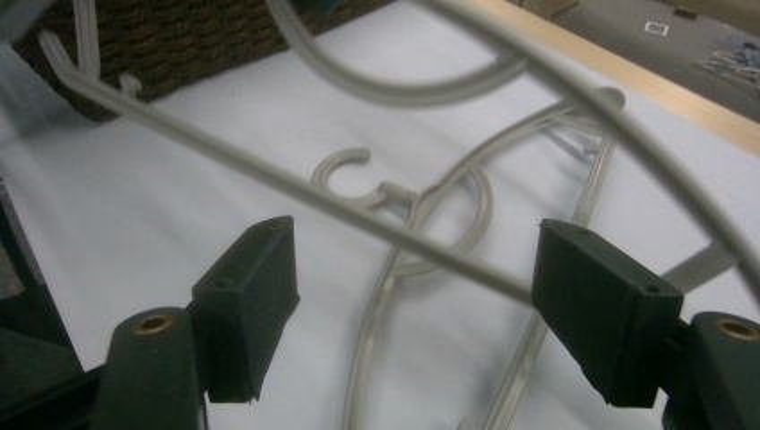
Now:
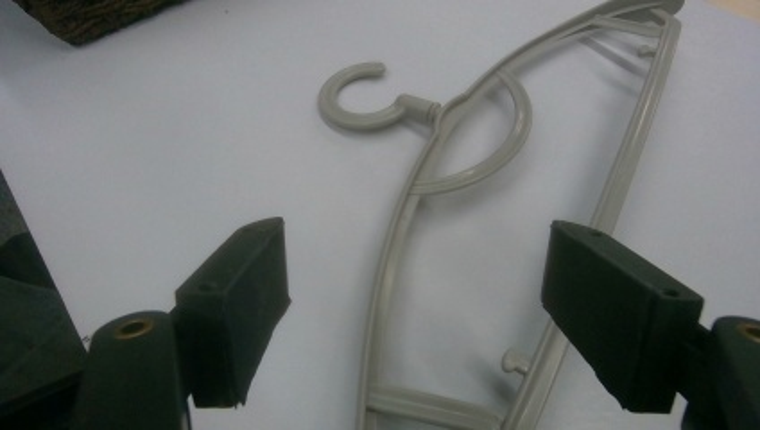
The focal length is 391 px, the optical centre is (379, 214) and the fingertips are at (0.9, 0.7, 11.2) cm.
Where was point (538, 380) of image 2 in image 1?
out of view
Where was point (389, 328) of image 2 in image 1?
[367, 395]
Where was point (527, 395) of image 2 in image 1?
out of view
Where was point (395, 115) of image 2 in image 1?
[378, 200]
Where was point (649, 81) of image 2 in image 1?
[595, 166]
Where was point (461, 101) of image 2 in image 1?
[435, 188]
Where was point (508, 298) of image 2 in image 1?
[467, 369]
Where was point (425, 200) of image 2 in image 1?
[400, 282]
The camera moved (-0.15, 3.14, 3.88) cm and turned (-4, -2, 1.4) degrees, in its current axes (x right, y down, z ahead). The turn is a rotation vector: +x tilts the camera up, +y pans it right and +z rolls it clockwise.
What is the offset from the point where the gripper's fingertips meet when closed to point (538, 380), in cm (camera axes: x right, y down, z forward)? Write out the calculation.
Match in image 1: out of view, so can't triangulate
Depth: about 15.7 cm
Right of the camera = (x - centre x) * depth / focal length = (538 - 379) * 15.7 / 391 = 6.4 cm
Down from the camera = (y - centre y) * depth / focal length = (380 - 214) * 15.7 / 391 = 6.7 cm
Offset = (right, down, depth) - fingertips = (6.4, 6.7, 15.7) - (0.9, 0.7, 11.2) = (5.5, 6.0, 4.5) cm
Would the fingertips close on that exact spot? no
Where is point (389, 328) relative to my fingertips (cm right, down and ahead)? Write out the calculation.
Match in image 1: (367, 395)
Lens distortion: small
Corrected for the turn = (367, 395) rotated by (4, 2, -1.4) degrees = (385, 363)
Parallax in y = 363 - 328 = 35 px
Pixels from centre = 363 - 214 = 149 px
Depth = (focal length * move down - pixels from centre * move ahead) / parallax = (391 * 3.14 - 149 * 3.88) / 35 = (1227.74 - 578.12) / 35 = 649.62 / 35 = 18.6 cm
Right of the camera = (x - centre x) * depth / focal length = (389 - 379) * 18.6 / 391 = 0.5 cm
Down from the camera = (y - centre y) * depth / focal length = (328 - 214) * 18.6 / 391 = 5.4 cm
Offset = (right, down, depth) - fingertips = (0.5, 5.4, 18.6) - (0.9, 0.7, 11.2) = (-0.4, 4.7, 7.4) cm
Would the fingertips close on that exact spot? no
